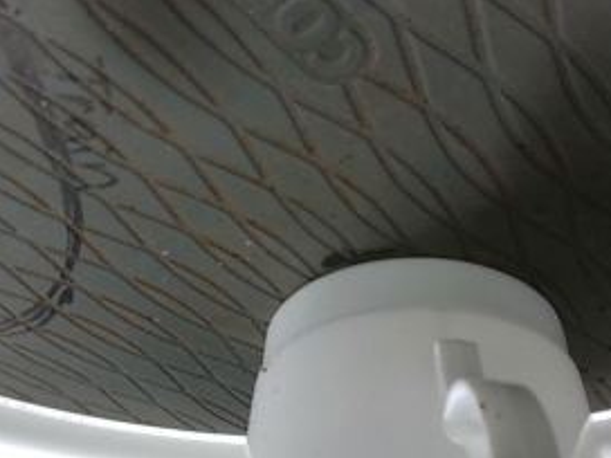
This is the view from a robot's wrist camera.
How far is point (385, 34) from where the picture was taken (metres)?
0.091 metres, roughly.
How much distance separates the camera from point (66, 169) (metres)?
Maybe 0.114 metres.
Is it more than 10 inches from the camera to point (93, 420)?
no
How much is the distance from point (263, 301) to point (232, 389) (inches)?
Looks like 1.5 inches.
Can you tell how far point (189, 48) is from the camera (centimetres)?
Roughly 9.5 centimetres.
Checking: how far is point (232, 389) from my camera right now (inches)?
6.7 inches from the camera.
